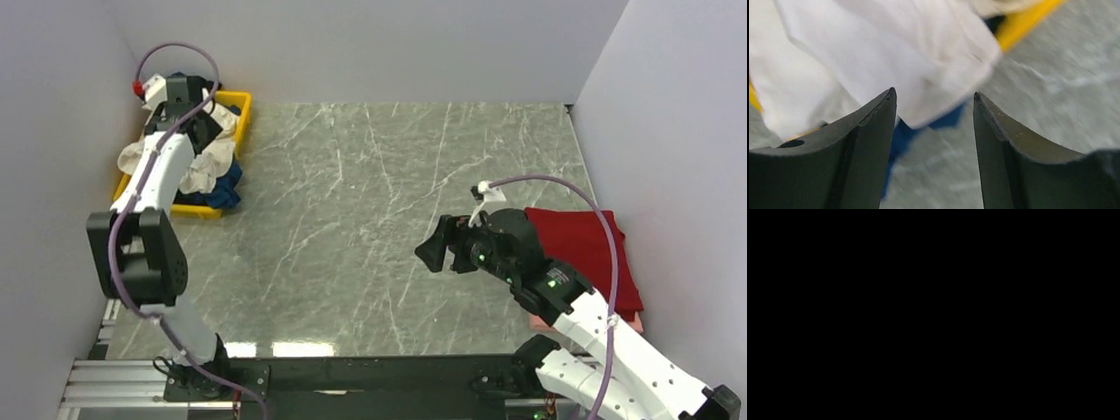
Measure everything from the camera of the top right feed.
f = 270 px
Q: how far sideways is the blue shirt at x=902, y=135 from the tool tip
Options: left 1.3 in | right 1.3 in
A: left 1.3 in
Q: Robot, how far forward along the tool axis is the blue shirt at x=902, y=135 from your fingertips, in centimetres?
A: 2.1 cm.
